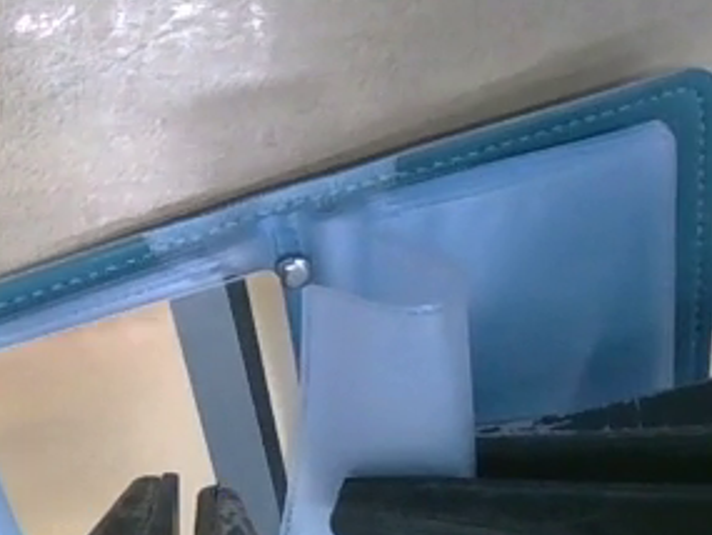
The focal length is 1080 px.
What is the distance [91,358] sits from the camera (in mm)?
179

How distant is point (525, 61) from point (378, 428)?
0.221 ft

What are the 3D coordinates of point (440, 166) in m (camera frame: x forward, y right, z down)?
(0.183, 0.014, -0.017)

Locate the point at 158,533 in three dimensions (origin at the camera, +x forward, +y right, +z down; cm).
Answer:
(11.7, -2.2, 3.0)

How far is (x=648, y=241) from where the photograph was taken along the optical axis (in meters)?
0.197

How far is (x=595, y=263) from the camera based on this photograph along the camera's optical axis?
0.643 feet

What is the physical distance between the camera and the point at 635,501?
0.516 ft

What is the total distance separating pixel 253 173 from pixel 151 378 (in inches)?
1.60

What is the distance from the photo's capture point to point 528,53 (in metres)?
0.188

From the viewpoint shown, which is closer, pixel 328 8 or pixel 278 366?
pixel 328 8

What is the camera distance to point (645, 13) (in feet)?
0.638

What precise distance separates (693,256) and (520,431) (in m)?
0.051

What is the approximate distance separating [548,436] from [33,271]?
8.7cm

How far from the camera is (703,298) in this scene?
8.30 inches

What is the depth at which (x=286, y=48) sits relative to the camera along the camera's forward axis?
6.63 inches

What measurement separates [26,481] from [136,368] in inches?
1.16

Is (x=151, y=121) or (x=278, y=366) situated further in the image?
(x=278, y=366)

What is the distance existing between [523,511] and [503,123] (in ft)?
0.213

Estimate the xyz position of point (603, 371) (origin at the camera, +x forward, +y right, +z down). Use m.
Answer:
(0.207, 0.046, 0.020)

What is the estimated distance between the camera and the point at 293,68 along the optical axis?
171 millimetres

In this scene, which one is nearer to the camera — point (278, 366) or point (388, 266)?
point (388, 266)
